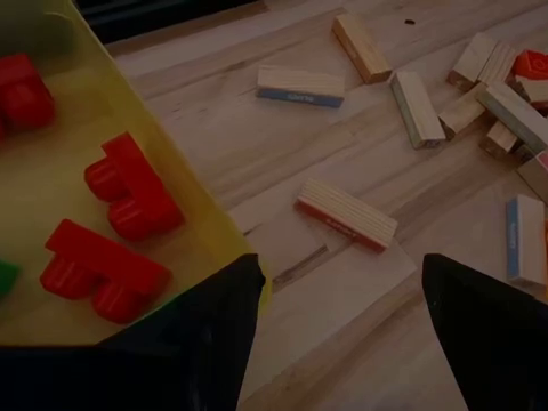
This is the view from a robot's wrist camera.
Q1. After a pan to centre the small red block near (121, 178) that stops halfway, on which side of centre does the small red block near (121, 178) remain, left or right?
A1. left

Q2. If the small red block near (121, 178) were removed, would the number of items to the left of the gripper, from the camera's view, go down?
A2. yes

